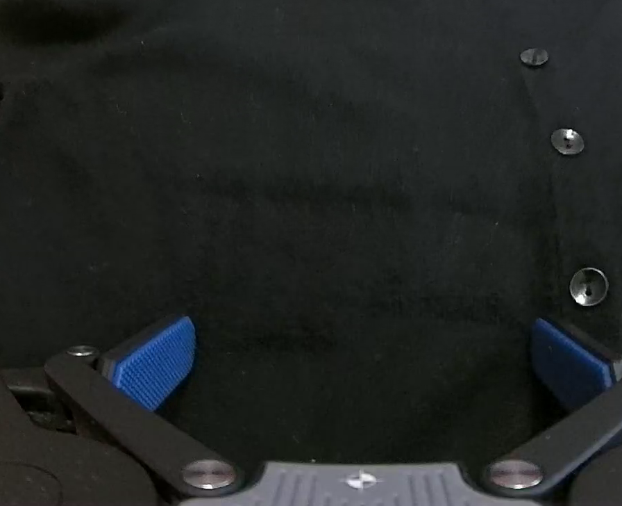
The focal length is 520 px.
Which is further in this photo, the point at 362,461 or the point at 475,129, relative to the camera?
the point at 475,129

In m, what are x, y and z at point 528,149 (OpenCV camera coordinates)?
(0.073, -0.034, 0.162)

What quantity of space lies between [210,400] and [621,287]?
11.9 centimetres

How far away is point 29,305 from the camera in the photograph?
14.1 cm

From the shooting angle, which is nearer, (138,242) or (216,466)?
(216,466)

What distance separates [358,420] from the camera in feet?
0.406

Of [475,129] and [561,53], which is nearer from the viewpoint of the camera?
[475,129]

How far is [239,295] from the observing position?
142 millimetres

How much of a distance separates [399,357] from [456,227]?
0.043 meters

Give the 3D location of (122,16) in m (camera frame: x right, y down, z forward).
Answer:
(-0.092, -0.109, 0.217)

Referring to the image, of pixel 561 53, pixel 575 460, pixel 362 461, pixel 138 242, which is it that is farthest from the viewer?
pixel 561 53

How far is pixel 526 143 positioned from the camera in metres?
0.164

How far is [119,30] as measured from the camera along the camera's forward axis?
8.43 inches

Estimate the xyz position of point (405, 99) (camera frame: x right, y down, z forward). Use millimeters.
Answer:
(33, -55, 179)

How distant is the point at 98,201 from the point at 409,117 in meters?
0.110

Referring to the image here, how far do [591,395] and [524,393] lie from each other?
29mm

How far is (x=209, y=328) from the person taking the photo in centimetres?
13.8

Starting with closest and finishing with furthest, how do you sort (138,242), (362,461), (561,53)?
(362,461), (138,242), (561,53)

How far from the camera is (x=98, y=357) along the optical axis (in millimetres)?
100

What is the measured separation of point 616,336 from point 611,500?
88 millimetres

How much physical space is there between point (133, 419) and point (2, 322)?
3.56 inches

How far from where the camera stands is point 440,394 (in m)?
0.125

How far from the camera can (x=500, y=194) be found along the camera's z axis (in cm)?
15.3
